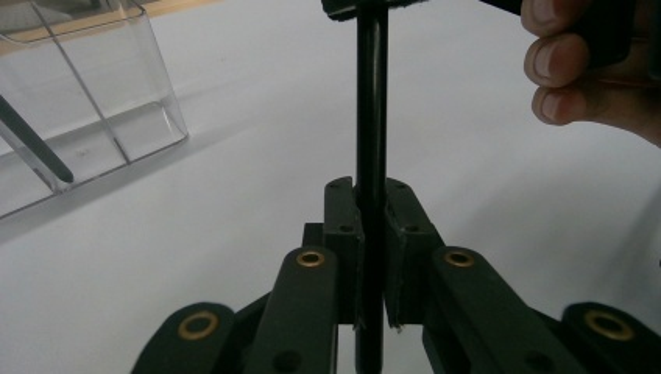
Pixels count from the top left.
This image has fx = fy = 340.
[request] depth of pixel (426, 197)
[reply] 213 millimetres.
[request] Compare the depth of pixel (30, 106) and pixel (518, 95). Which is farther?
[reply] Pixel (518, 95).
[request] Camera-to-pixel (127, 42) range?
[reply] 175 millimetres.
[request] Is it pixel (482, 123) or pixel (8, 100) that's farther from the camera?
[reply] Pixel (482, 123).
